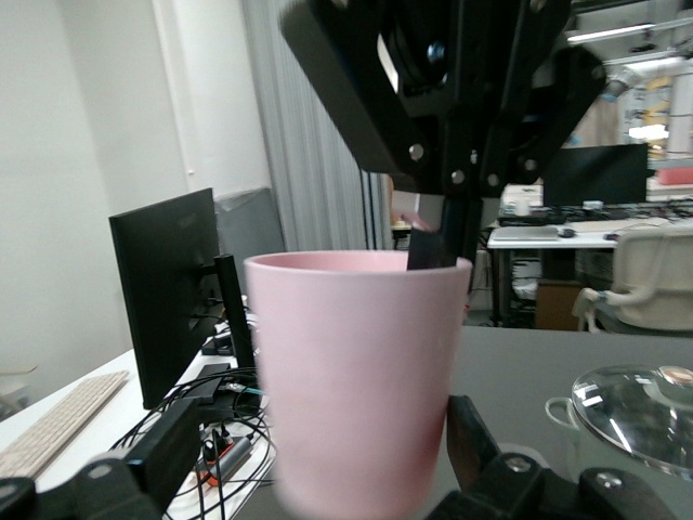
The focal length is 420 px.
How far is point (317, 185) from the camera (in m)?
2.470
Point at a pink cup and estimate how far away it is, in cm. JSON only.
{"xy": [357, 338], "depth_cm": 11.6}
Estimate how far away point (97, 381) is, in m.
1.069
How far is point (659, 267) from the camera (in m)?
1.624
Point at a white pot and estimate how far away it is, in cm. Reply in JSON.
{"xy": [629, 414], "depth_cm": 53.3}
